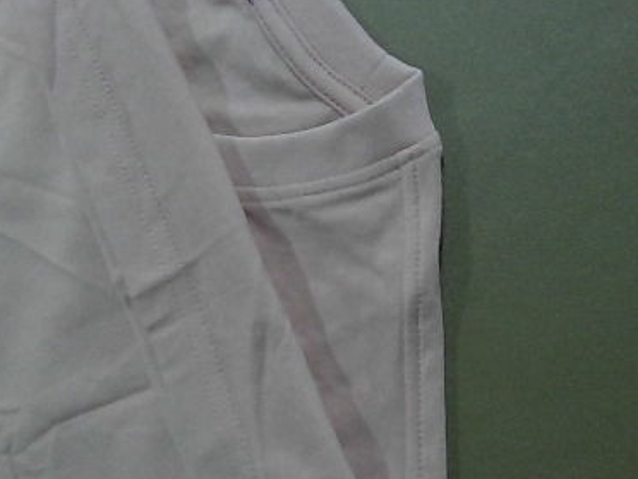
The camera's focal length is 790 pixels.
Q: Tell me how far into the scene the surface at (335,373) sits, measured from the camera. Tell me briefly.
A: Maybe 24.3 cm.
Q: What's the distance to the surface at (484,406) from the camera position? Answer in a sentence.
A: That's 23.2 cm.
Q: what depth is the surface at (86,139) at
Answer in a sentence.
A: I'd say 26.1 cm.
